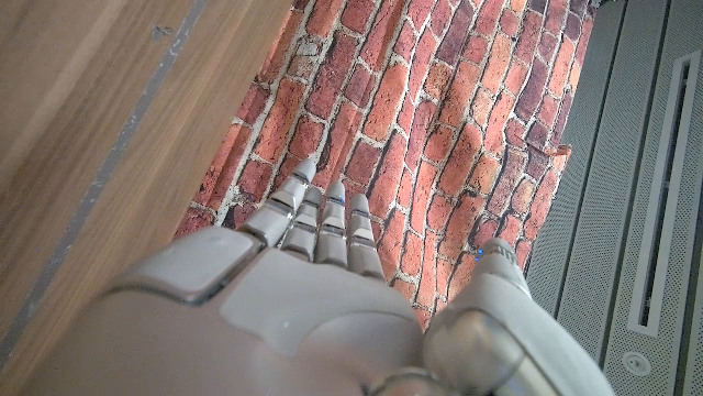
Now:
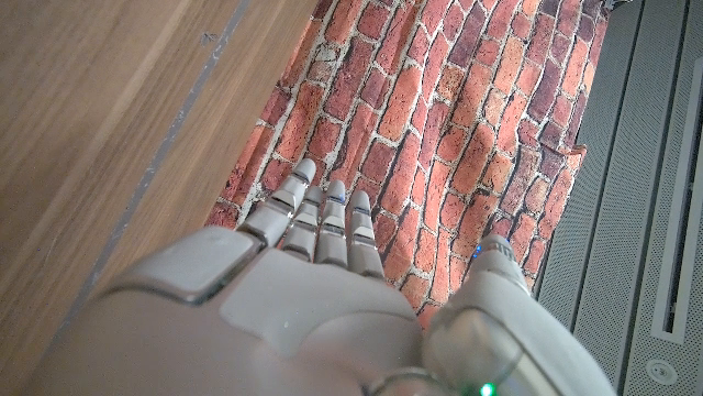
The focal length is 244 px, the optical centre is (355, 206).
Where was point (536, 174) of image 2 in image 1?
[523, 175]
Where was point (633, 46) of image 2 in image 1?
[615, 45]
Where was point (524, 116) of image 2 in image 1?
[511, 115]
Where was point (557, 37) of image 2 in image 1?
[545, 35]
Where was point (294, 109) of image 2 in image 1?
[274, 107]
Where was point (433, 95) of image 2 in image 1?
[420, 93]
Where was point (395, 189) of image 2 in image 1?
[381, 192]
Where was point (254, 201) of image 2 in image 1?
[231, 206]
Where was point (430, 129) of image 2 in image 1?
[416, 128]
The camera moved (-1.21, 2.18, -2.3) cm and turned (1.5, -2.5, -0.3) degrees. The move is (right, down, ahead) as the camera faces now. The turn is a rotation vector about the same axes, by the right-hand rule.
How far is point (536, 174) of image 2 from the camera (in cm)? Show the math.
Same point in image 1: (523, 175)
Lens distortion: small
Corrected for the turn = (523, 175) rotated by (-1.5, 2.5, 0.3) degrees = (539, 182)
Disparity in y = 182 - 174 = 8 px, too small to triangulate
Estimated depth ~ 65.3 cm
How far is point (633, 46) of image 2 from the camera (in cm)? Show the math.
Same point in image 1: (615, 45)
Lens distortion: small, but non-square pixels can throw off triangulation
Estimated depth ~ 136.0 cm
